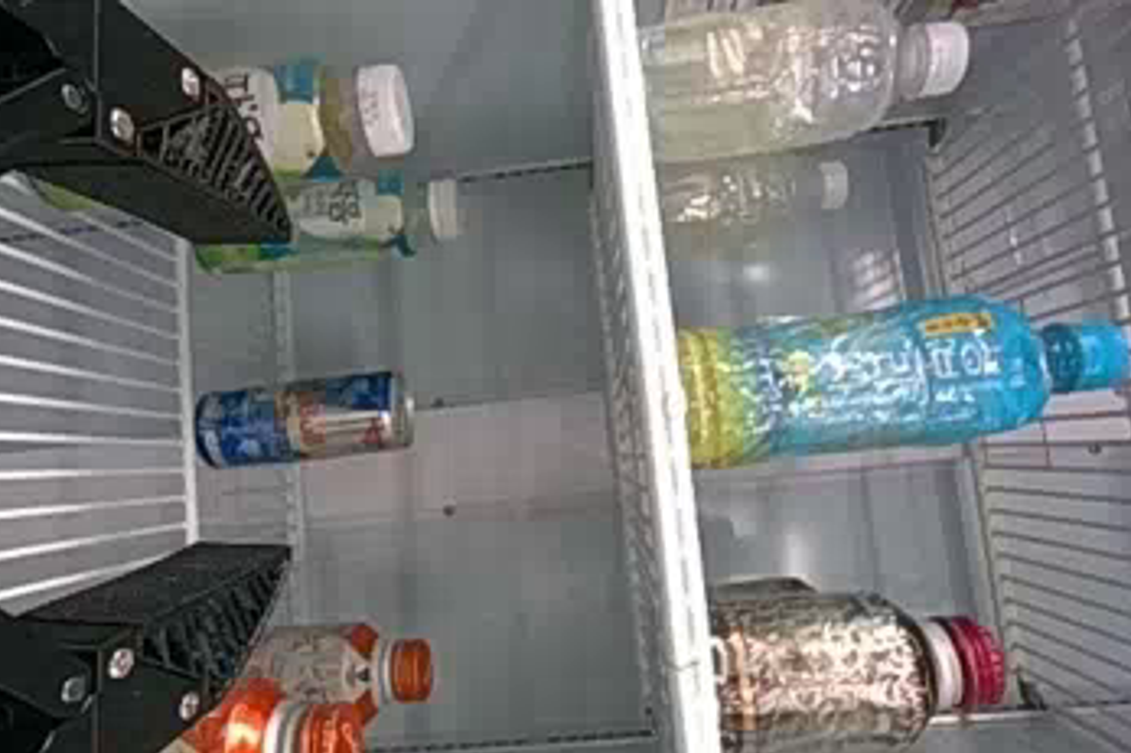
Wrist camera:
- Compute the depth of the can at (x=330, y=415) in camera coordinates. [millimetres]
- 440 millimetres
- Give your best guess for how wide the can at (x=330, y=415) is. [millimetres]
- 50 millimetres
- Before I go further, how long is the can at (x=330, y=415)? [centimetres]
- 13.5 centimetres
